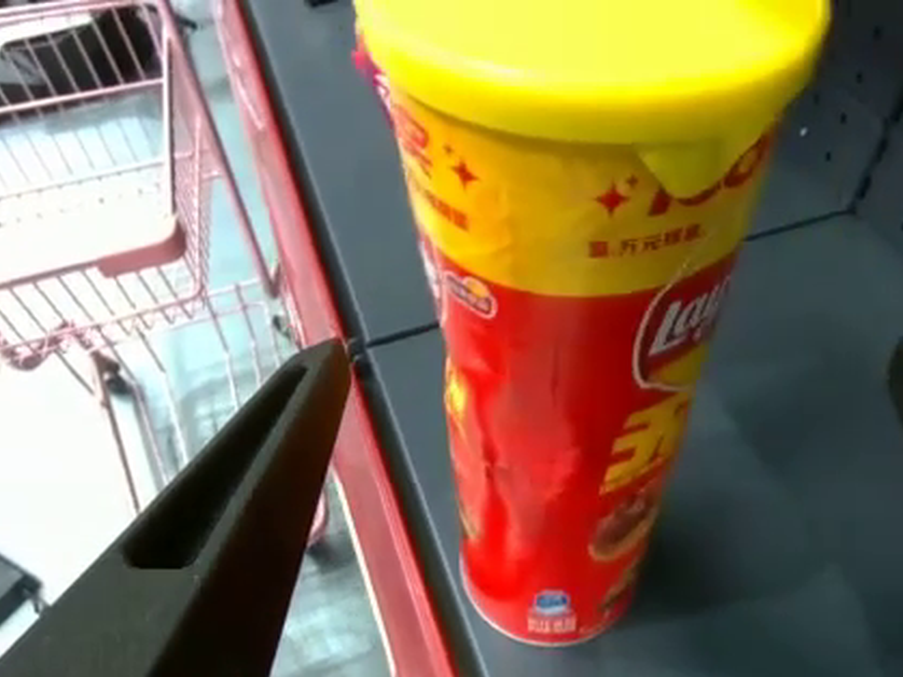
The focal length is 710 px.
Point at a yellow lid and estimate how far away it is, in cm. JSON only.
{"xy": [671, 76], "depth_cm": 8.5}
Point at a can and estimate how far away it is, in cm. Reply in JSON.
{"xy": [585, 218], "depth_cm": 10.0}
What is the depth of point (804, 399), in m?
0.32
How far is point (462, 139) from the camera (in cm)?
9.5
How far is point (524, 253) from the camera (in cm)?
10.7
